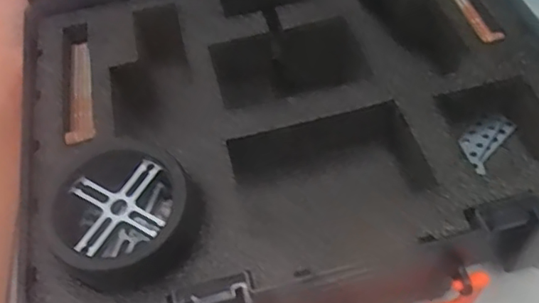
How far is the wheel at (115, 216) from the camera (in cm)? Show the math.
Endpoints: (47, 214), (200, 214)
Real size ≈ 7.0 cm
Size in the image = 200 - 47 = 153 px
Focal length ≈ 550 px
Distance = focal length · real size / size in the image = 550 · 7.0 / 153 = 25.2 cm
